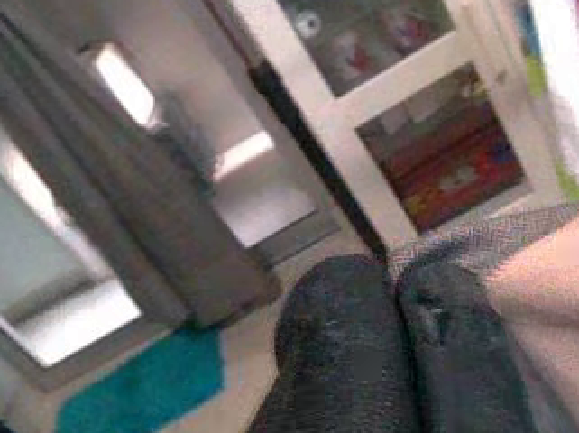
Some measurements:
farther from camera: point <338, 383> or point <451, 6>?
Answer: Point <451, 6>
Does the camera see point <385, 363> from a shorter distance than point <49, 78>?
Answer: Yes
How far is point <358, 89> beyond point <413, 428> as seen from the camera? No need to be exact. Don't use digits.
Answer: One hundred eight centimetres
What is the depth value of point <302, 289>? No need to be exact. Don't use digits.
Answer: Eight centimetres
Now find how far point <385, 363> is from point <451, 6>. No need to be exact. Don't use digits.
Answer: One hundred eleven centimetres
